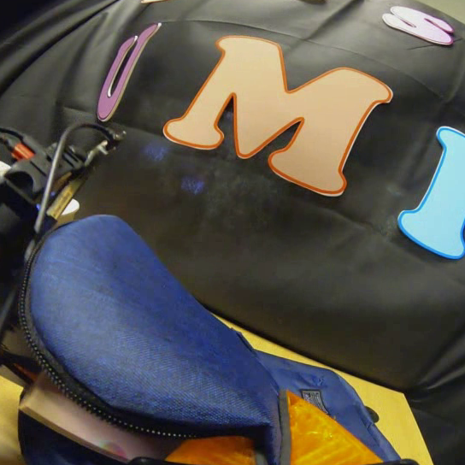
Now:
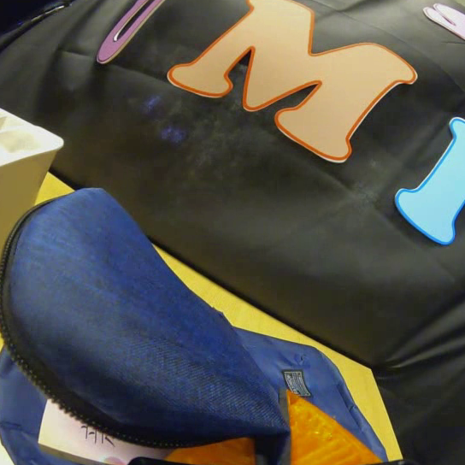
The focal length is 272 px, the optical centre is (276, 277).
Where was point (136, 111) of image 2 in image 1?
[144, 168]
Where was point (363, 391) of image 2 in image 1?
[395, 415]
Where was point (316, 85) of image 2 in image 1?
[299, 122]
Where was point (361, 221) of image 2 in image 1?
[369, 250]
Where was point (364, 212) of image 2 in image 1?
[371, 240]
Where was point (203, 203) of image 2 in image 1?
[218, 251]
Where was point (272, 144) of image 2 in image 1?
[271, 187]
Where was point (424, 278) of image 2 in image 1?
[443, 295]
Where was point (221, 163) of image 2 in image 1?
[228, 211]
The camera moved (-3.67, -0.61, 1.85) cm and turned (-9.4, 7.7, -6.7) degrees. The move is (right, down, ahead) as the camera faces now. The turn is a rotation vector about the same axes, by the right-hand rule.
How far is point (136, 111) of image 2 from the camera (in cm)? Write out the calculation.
Match in image 1: (144, 168)
Lens distortion: too large to triangulate
Depth by eye ≈ 36.9 cm
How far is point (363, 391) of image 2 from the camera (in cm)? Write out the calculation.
Match in image 1: (395, 415)
Lens distortion: too large to triangulate
Depth by eye ≈ 48.7 cm
